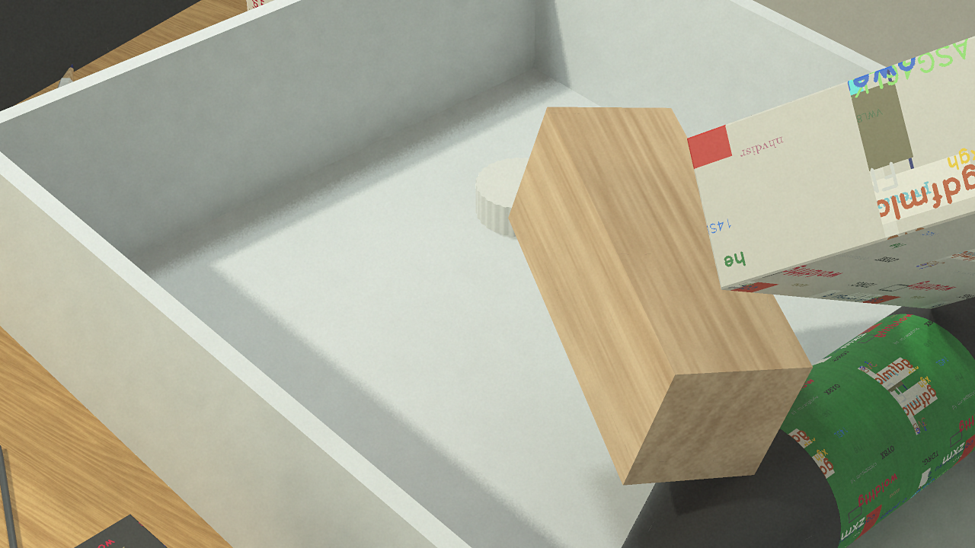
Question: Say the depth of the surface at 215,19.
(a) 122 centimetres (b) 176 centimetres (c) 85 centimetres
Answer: (a)

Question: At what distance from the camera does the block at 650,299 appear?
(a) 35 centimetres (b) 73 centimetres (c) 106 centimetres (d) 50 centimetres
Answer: (b)

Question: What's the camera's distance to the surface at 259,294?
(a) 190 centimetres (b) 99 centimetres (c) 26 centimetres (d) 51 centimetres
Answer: (b)

